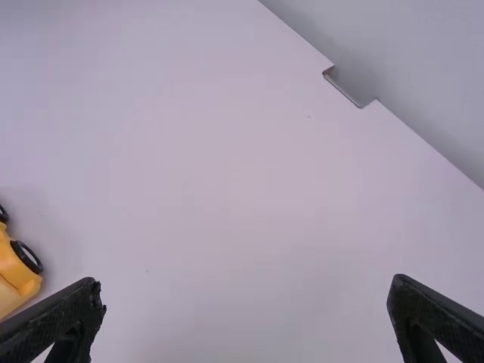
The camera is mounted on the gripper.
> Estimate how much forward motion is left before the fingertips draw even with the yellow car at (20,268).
The yellow car at (20,268) is 2.9 inches ahead.
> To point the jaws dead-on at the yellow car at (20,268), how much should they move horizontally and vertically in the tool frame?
To center the yellow car at (20,268) on the tool axis, the gripper moves 5.6 inches left and 2.2 inches down.
